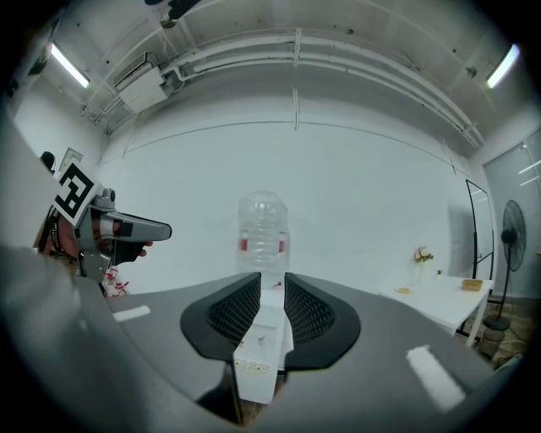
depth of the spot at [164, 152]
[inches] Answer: 42.4
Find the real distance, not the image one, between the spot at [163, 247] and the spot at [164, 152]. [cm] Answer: 99.9
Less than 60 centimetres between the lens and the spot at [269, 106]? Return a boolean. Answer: False
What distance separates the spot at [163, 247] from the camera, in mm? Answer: 848
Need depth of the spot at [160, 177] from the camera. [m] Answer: 1.006
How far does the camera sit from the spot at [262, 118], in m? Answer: 1.015
